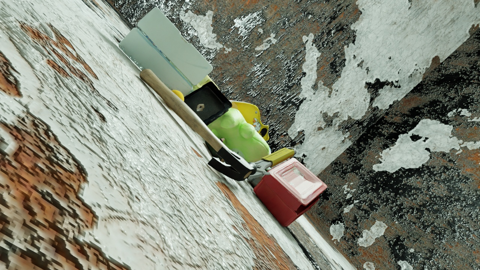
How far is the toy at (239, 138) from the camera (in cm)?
91.5
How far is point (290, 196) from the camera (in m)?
0.815
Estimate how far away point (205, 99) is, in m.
0.813
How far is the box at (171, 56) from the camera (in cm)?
82.3
